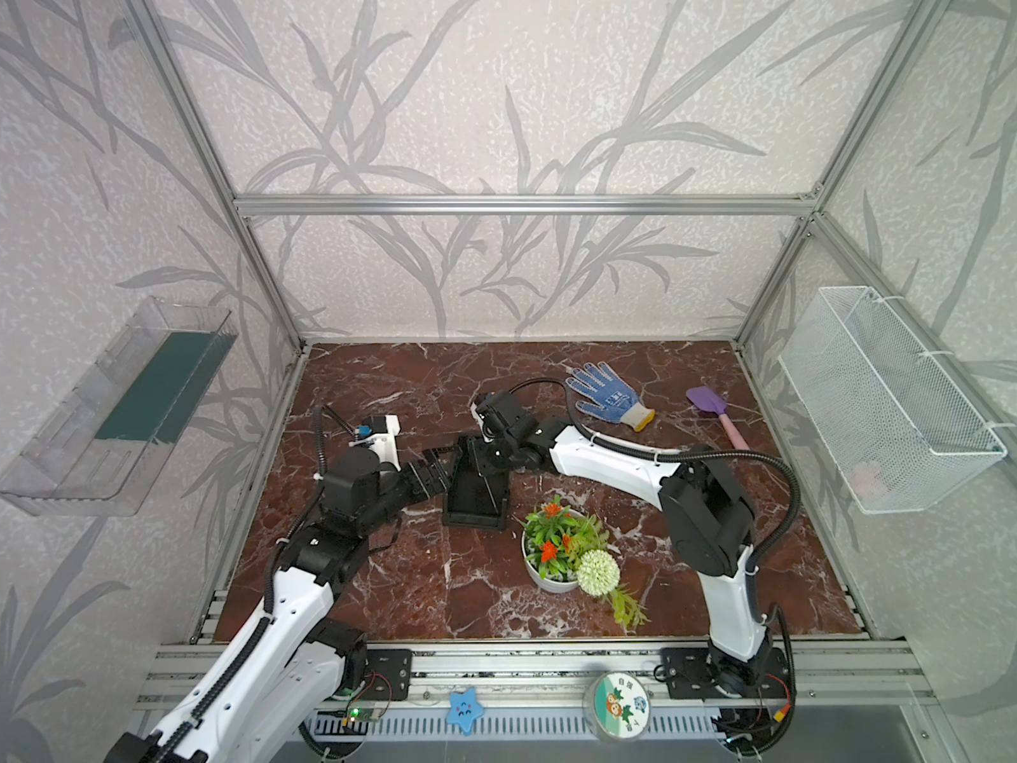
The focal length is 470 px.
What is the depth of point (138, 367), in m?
0.74
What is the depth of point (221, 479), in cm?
95.4
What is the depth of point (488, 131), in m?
0.87
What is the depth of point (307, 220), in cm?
100.8
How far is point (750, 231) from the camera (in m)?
1.04
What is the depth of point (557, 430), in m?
0.68
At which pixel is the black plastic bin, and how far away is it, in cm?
(476, 497), 96.7 cm
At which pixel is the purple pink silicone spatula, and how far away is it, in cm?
(703, 397), 111.2 cm
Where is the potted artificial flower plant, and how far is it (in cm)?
(563, 553), 72.4 cm
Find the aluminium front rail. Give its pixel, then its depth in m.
(442, 663), 0.773 m
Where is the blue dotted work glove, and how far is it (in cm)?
(614, 401), 110.8 cm
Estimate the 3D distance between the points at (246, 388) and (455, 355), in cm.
49.1
